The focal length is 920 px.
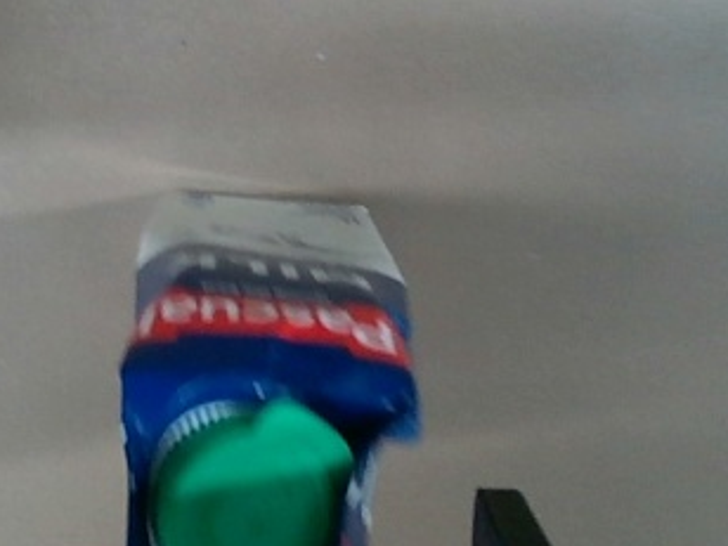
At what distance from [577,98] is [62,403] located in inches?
8.91

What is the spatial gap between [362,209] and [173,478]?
0.654ft

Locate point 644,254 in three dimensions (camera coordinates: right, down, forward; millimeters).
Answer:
(105, -8, 362)

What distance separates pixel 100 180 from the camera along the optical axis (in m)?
0.329

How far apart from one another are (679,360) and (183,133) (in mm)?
211

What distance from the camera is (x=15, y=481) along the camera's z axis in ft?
1.166

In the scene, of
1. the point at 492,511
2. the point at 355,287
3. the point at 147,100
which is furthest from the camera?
the point at 147,100

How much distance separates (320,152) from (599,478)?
0.173m

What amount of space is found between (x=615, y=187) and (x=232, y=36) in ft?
0.503

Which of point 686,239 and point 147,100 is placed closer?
point 147,100

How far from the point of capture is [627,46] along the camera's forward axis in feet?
1.116

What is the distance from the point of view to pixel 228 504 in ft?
0.511

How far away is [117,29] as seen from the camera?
1.035 feet

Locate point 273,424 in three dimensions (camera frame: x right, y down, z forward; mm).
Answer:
(-16, 25, 155)

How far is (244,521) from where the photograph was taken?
0.157 meters

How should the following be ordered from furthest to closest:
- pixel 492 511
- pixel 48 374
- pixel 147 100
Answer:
pixel 48 374, pixel 147 100, pixel 492 511

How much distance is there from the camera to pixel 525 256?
0.356 metres

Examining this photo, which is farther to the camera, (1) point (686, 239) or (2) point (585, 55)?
(1) point (686, 239)

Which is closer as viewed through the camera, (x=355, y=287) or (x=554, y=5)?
(x=355, y=287)

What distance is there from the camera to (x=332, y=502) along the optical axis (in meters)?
0.161

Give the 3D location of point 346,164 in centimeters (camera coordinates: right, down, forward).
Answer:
(-0.7, -4.0, 33.9)

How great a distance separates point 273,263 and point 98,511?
0.629ft

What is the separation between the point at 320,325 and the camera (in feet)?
0.598
